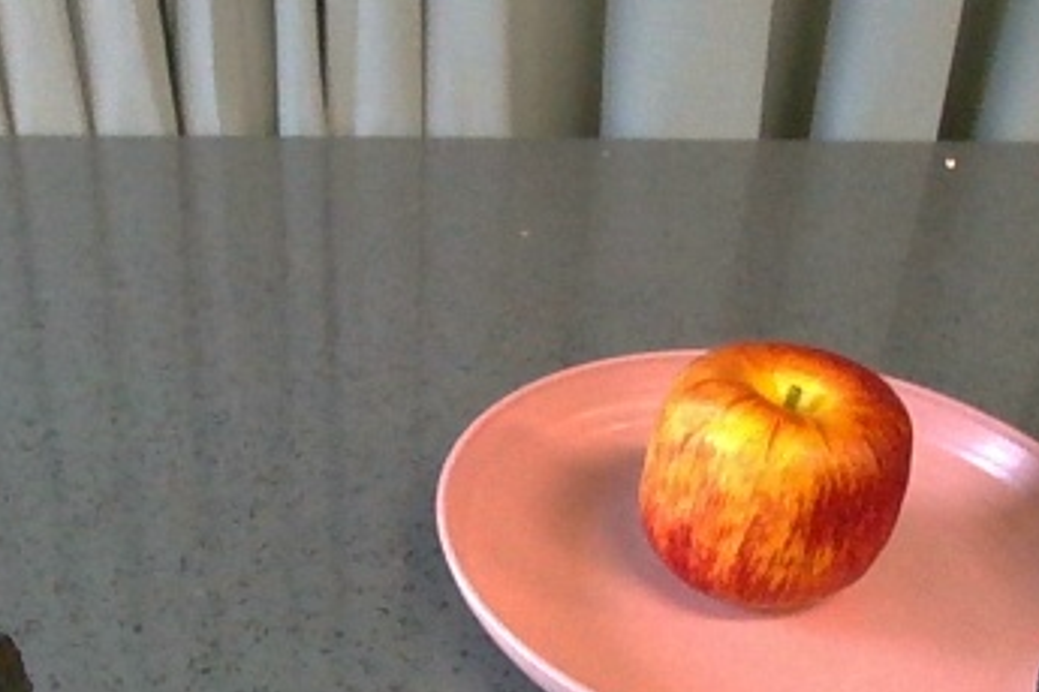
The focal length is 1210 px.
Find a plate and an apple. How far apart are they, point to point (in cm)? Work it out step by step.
Plate: at (892, 690), depth ~ 30.8 cm
Apple: at (778, 443), depth ~ 30.0 cm
Offset in the image plane ~ 7.2 cm
Depth offset = 30.8 - 30.0 = 0.8 cm
Distance = sqrt(offset in the image plane**2 + depth offset**2) = sqrt(7.2**2 + 0.8**2) = 7.2 cm
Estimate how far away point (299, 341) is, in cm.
49.0
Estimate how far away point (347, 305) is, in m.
0.52
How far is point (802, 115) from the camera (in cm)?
75.0
